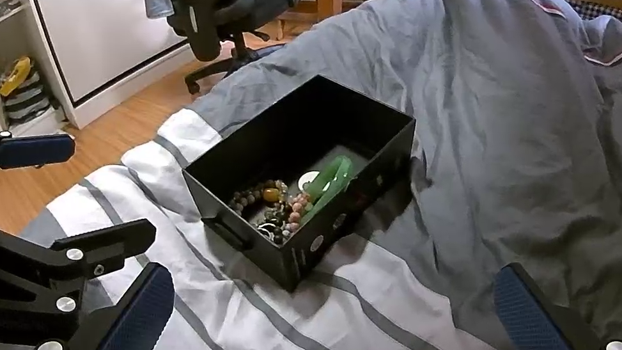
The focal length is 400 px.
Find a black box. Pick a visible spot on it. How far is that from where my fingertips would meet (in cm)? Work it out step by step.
Where the fingertips would meet: at (339, 269), depth: about 12.9 cm
Black box: at (323, 119), depth: about 42.2 cm
Ahead = object depth - fingertip depth = 42.2 - 12.9 = 29.3 cm
Right of the fingertips: about -1.5 cm
Down from the fingertips: about -7.9 cm
Straight-line distance = sqrt(ahead^2 + right^2 + down^2) = sqrt(29.3^2 + (-1.5)^2 + (-7.9)^2) = 30.4 cm
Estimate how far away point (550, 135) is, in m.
0.35
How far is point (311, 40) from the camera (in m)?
0.50
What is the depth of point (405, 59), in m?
0.51
